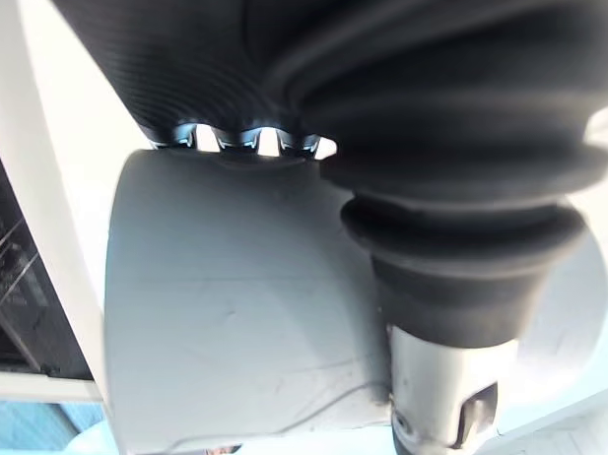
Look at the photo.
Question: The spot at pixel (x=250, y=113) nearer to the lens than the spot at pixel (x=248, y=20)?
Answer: no

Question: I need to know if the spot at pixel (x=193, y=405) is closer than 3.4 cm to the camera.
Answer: no

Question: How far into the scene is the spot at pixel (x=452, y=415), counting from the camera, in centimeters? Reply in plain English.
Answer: The spot at pixel (x=452, y=415) sits about 7.0 cm away.

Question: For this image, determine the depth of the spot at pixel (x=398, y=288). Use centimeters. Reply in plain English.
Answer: Around 6.4 cm.

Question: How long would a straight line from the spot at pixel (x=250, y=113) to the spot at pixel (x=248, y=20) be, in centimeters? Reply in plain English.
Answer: approx 2.9 cm

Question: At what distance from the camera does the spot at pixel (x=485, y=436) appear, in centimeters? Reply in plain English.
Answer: I'd say 7.4 cm.

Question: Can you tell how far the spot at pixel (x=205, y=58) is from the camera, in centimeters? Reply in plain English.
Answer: The depth is 6.4 cm.

